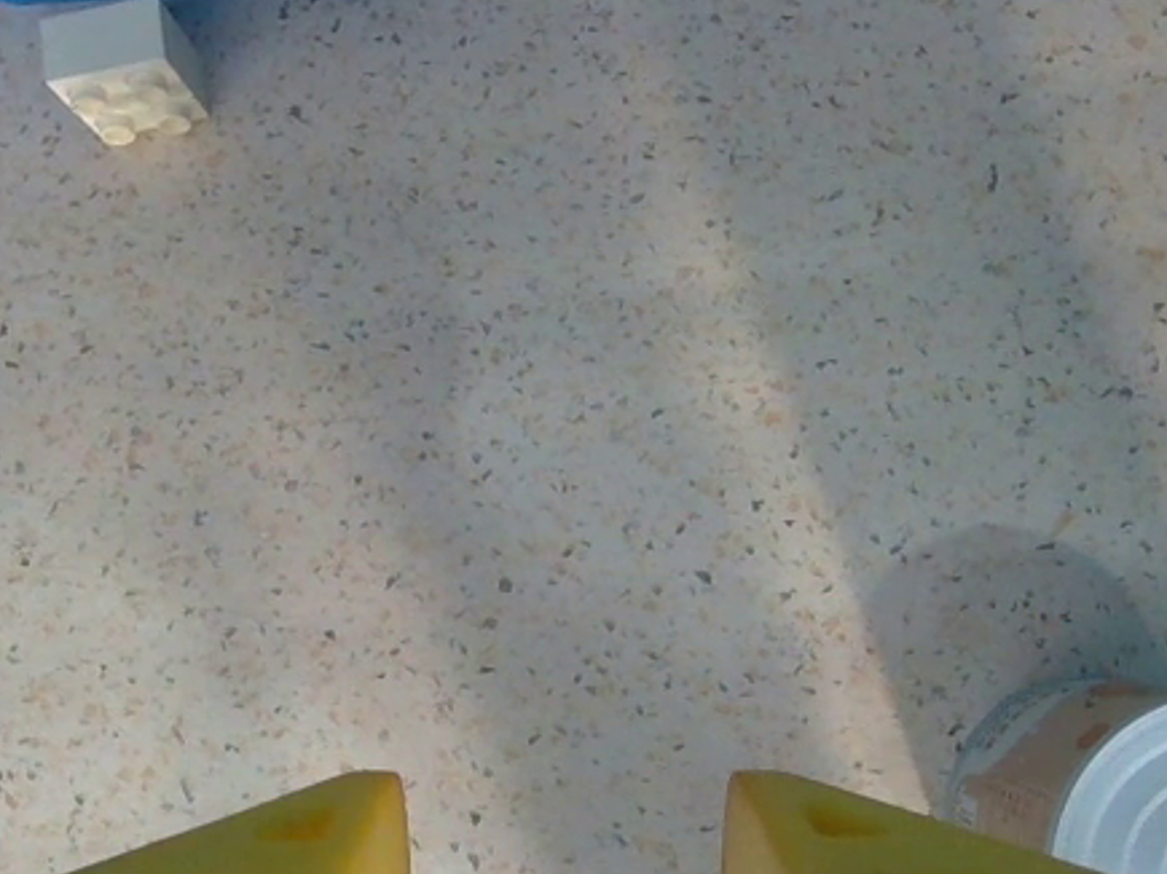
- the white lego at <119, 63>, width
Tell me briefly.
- The span of the white lego at <119, 63> from edge to edge is 3.8 cm.
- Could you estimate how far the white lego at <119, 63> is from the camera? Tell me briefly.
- The distance between the lens and the white lego at <119, 63> is 26.5 cm.
